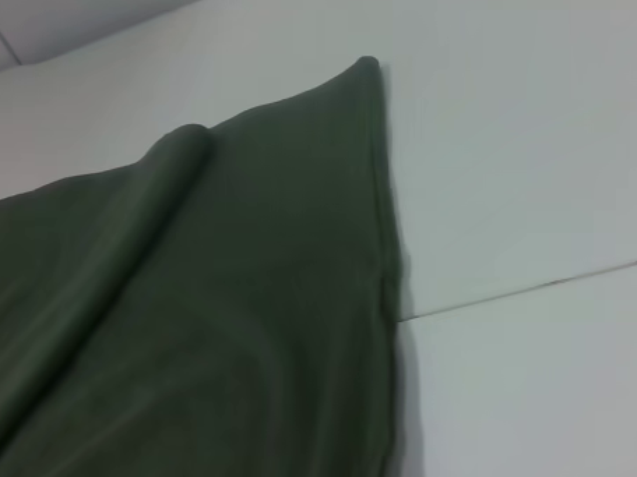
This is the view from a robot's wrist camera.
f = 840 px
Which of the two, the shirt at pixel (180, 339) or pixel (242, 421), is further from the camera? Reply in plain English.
Of the pair the shirt at pixel (180, 339) and pixel (242, 421), the one farther out is the shirt at pixel (180, 339).
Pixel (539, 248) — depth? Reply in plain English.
Looking through the camera, pixel (539, 248) is about 40.0 cm away.
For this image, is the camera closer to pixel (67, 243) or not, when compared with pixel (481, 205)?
no
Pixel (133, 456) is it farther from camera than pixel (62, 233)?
no
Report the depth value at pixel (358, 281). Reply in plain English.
The camera sees pixel (358, 281) at a depth of 43.8 cm.
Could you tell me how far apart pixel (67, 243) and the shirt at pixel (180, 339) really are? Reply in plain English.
Measured in 3D, the distance from pixel (67, 243) to the shirt at pixel (180, 339) is 18.9 cm.
